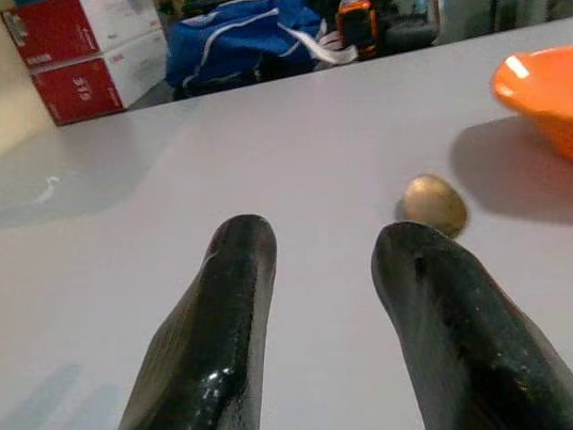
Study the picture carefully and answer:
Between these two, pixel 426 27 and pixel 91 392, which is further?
pixel 426 27

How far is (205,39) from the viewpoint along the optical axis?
79.4 centimetres

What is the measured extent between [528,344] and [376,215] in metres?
0.259

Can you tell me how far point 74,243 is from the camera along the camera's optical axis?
389mm

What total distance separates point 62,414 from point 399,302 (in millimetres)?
216

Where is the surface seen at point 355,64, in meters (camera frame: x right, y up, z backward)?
(0.119, 0.258, -0.736)

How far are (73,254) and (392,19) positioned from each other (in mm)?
725

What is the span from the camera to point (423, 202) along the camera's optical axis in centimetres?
29.0

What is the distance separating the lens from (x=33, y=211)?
1.557 ft

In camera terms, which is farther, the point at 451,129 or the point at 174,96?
the point at 174,96

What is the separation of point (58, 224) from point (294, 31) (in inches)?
22.37

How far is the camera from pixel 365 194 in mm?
347

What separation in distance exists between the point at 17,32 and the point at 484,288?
960 millimetres

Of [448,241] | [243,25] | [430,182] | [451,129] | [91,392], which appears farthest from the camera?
[243,25]

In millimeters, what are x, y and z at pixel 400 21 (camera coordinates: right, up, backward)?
(217, 368, -811)

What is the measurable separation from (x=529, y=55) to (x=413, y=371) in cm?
37.5

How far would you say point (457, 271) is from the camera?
0.072 m

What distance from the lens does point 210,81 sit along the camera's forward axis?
87.0cm

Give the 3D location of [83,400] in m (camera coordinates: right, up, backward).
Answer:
(-0.108, -0.099, -0.233)

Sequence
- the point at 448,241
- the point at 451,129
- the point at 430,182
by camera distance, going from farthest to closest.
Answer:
the point at 451,129 > the point at 430,182 > the point at 448,241

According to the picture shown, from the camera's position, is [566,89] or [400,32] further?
[400,32]

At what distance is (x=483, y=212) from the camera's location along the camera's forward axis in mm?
294

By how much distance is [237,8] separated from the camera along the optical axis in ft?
2.685
